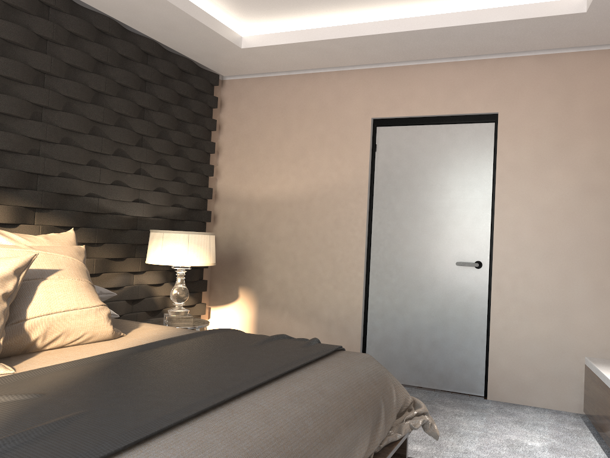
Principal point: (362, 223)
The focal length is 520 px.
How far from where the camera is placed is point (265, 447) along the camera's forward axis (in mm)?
1404

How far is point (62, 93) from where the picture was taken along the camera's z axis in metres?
3.18

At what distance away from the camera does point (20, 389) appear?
146 cm

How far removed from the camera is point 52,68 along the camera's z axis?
3090 mm

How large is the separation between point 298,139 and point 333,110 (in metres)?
0.39

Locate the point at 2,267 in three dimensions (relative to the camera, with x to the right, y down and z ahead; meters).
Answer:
(-1.24, 0.15, 1.81)

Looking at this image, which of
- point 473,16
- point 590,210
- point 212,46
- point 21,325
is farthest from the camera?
point 212,46

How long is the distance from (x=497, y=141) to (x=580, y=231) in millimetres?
862

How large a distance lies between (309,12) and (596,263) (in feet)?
8.64

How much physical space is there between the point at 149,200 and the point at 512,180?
8.77 feet

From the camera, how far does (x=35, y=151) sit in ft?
10.0

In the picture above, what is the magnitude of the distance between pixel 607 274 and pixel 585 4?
5.67 ft

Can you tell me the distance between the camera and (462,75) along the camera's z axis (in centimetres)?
397

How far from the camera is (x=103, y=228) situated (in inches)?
138

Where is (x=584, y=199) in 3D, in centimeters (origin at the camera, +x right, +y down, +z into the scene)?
(153, -17, 362)

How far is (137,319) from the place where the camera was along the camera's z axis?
379 centimetres

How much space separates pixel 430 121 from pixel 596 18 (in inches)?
53.3

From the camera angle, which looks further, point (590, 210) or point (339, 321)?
point (339, 321)

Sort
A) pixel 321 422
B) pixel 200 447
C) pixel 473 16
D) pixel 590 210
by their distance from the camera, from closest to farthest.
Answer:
pixel 200 447
pixel 321 422
pixel 473 16
pixel 590 210

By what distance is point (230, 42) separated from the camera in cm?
383

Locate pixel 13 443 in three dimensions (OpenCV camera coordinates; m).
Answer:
(-0.77, 0.48, 1.15)

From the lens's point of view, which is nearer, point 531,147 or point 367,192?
point 531,147

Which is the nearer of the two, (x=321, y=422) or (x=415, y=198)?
(x=321, y=422)
